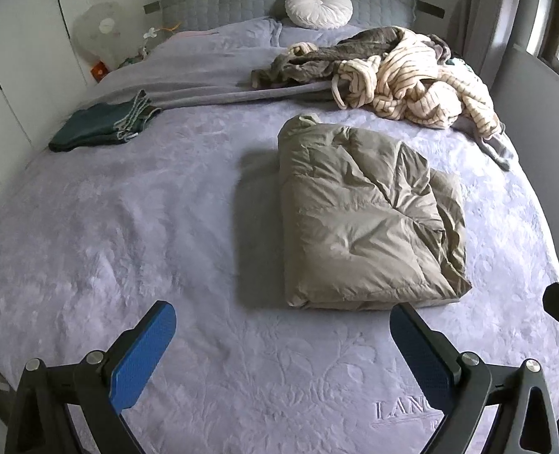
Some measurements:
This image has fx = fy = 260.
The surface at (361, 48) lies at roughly 555 mm from the camera.
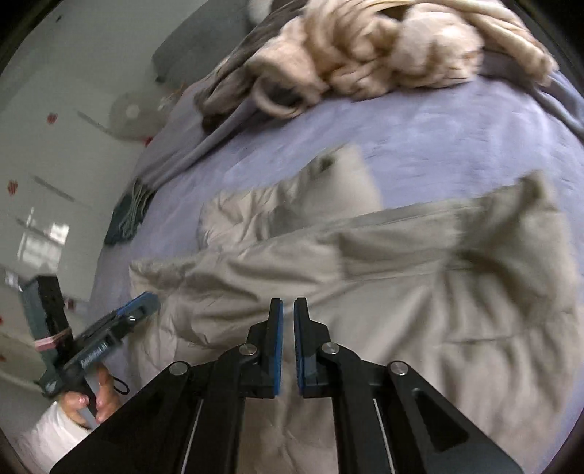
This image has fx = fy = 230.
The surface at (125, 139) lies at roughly 1514 mm from the camera.
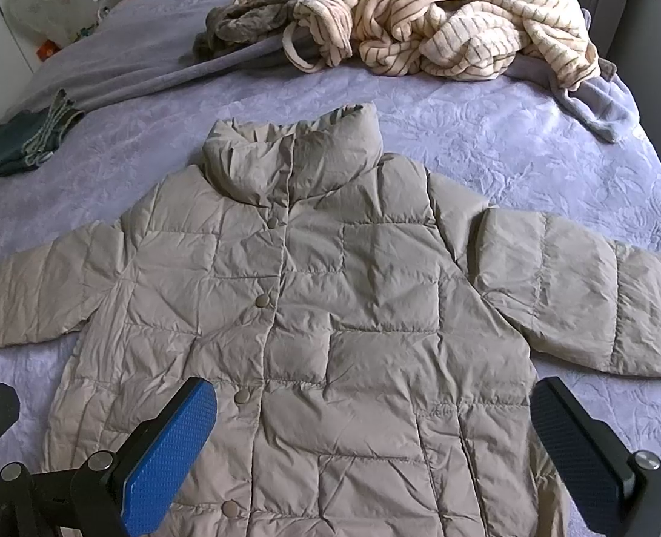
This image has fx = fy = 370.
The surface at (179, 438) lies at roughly 90 mm from the camera.
